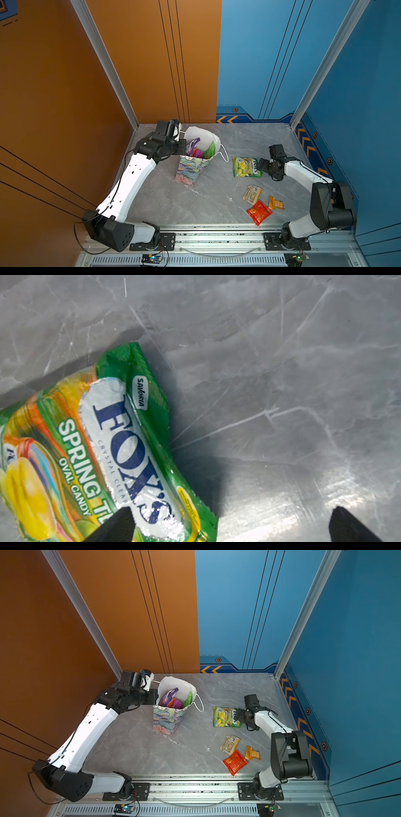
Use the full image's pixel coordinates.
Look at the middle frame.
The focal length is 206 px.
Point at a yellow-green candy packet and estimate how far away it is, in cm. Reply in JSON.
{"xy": [88, 451], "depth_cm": 12.5}
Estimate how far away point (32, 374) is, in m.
0.160
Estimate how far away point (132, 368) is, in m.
0.131
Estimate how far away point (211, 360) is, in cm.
13.4
